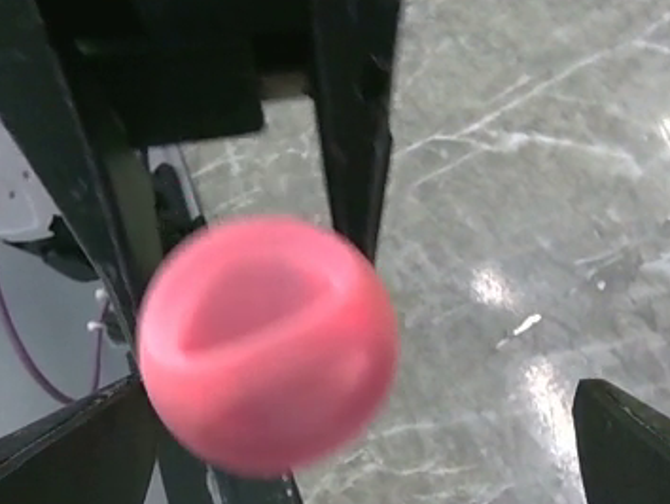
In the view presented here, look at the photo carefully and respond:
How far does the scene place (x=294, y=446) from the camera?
0.393 ft

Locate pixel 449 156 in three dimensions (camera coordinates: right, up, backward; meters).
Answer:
(0.081, 0.067, -0.525)

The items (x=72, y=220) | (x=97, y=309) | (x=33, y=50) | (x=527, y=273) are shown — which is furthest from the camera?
(x=97, y=309)

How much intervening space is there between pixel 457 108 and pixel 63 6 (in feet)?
1.270

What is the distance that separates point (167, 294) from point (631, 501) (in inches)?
3.09

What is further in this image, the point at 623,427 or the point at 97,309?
the point at 97,309

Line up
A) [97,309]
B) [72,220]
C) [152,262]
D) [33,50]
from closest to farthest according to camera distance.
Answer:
[33,50] < [72,220] < [152,262] < [97,309]

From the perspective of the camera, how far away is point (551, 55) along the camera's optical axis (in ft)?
1.621

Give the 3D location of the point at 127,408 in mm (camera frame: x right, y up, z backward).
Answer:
(-37, -28, -135)

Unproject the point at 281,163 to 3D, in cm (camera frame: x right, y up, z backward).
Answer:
(-4.5, 7.4, -64.1)

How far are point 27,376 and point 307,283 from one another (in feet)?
2.512

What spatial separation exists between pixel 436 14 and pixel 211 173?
0.253 metres

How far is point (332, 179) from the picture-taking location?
0.594 ft

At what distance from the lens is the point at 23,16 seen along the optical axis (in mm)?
153

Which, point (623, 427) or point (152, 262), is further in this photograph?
point (152, 262)

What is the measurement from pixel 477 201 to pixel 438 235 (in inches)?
1.42

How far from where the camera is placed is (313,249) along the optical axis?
0.393ft

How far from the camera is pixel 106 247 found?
183 mm

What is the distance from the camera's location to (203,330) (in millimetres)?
115

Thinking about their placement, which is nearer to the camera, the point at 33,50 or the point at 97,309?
the point at 33,50

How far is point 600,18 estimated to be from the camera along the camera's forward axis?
47.7cm

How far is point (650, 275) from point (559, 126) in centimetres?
12.0

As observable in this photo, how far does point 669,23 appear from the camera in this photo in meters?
0.445
